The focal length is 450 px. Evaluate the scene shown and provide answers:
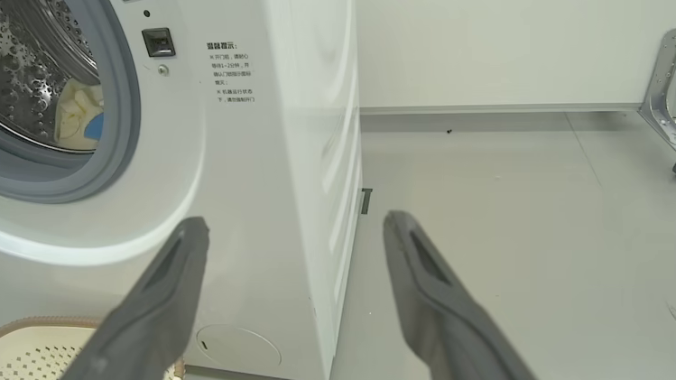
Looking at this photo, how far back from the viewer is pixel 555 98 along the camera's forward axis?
1.00 meters

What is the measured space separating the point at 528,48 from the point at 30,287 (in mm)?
973

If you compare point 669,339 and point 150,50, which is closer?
point 150,50

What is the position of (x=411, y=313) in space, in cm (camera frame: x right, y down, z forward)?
(1.5, 2.5, 9.3)

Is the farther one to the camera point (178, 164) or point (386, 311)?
point (386, 311)

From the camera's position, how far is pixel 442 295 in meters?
0.09

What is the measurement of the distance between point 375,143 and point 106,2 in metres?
0.82

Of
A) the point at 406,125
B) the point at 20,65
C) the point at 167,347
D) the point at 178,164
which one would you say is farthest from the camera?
the point at 406,125

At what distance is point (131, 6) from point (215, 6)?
2.98 inches

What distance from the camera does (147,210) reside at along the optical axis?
44.5 cm

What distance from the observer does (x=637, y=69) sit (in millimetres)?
951

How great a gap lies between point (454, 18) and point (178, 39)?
2.378ft

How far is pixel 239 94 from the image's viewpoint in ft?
1.06

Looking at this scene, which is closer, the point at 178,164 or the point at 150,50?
the point at 150,50

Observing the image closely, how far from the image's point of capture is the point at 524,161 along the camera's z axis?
984 millimetres

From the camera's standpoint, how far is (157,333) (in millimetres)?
76

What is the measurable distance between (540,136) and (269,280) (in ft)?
2.70

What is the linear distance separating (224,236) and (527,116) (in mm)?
931

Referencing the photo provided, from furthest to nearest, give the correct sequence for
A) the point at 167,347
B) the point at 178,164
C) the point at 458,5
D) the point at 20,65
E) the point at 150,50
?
the point at 458,5
the point at 20,65
the point at 178,164
the point at 150,50
the point at 167,347

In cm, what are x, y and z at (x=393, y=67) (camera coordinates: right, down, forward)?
(12.1, -26.7, 98.0)

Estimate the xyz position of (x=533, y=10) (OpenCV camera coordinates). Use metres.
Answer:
(0.381, -0.351, 0.890)

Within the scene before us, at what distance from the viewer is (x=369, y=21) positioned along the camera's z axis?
3.019ft

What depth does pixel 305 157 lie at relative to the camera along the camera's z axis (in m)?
0.40
